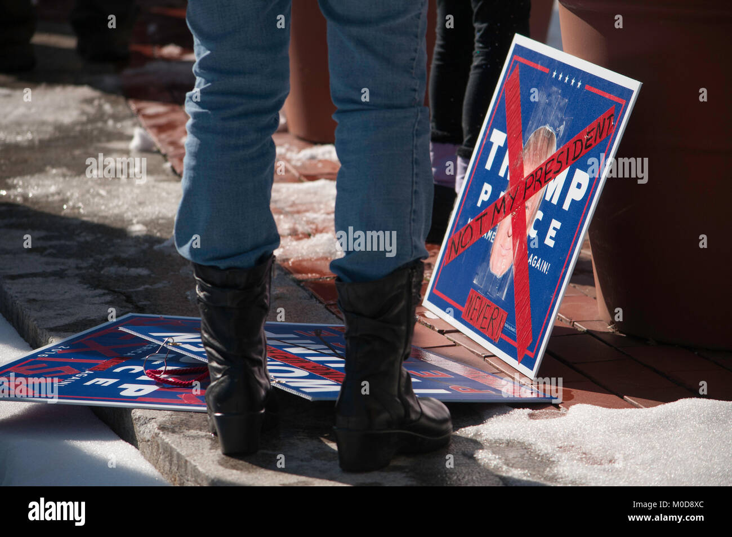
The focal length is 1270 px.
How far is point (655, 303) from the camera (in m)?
2.644
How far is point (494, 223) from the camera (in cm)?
270.8
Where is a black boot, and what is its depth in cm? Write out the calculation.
Location: (383, 376)
Edge pixels: (380, 279), (385, 465)
Apparent span = √((385 - 380)² + (465 - 279)²) = 186 px
Actual span ≈ 31.0 cm
Depth = focal length × actual span / apparent span = 1270 × 31.0 / 186 = 211.7 cm
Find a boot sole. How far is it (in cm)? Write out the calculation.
Location: (380, 448)
Edge pixels: (339, 452), (449, 440)
Apparent span = √((449 - 339)² + (452 - 440)²) = 111 px
Actual span ≈ 18.5 cm
Depth = focal length × actual span / apparent span = 1270 × 18.5 / 111 = 211.7 cm
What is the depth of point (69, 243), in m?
3.151
